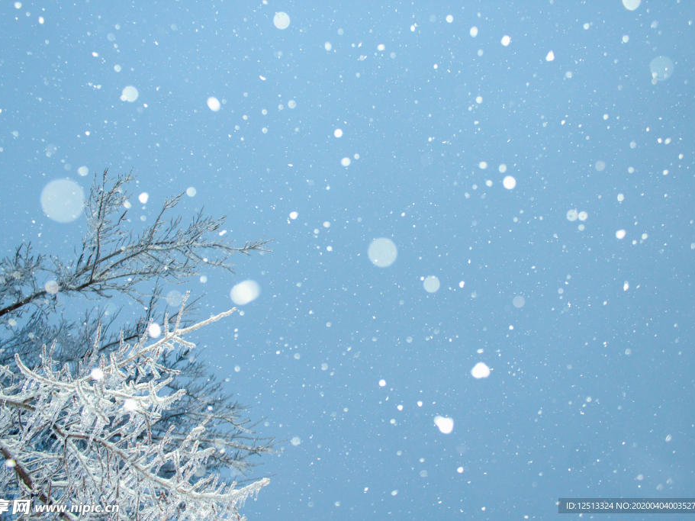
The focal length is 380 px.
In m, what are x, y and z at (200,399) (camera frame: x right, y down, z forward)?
(-2.35, 2.22, 6.14)

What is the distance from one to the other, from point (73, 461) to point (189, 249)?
345 cm

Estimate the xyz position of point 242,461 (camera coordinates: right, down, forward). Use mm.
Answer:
(-1637, 3128, 5987)

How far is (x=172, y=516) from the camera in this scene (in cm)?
256

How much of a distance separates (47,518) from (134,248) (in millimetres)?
3637

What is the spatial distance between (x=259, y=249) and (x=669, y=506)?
5578 cm

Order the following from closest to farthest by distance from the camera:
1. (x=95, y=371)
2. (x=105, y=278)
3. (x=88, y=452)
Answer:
(x=95, y=371) → (x=88, y=452) → (x=105, y=278)

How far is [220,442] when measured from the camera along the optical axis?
524 centimetres

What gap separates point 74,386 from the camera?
6.56 ft

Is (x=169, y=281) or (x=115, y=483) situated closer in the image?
(x=115, y=483)

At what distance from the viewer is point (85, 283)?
16.8 feet

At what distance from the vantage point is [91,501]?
221 centimetres

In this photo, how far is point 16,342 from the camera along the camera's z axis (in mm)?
6694

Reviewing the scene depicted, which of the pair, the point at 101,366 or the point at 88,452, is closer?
the point at 101,366

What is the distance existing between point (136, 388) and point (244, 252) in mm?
3918

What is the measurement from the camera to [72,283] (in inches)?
202

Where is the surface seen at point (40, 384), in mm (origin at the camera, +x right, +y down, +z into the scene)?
(-1721, 698, 2161)

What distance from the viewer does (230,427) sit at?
265 inches

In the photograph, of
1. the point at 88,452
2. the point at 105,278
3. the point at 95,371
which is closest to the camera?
the point at 95,371

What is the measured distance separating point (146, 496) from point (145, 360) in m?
0.80

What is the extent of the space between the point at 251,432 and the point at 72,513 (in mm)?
3149

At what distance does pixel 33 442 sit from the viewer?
249 centimetres

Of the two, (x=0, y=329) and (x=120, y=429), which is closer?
(x=120, y=429)
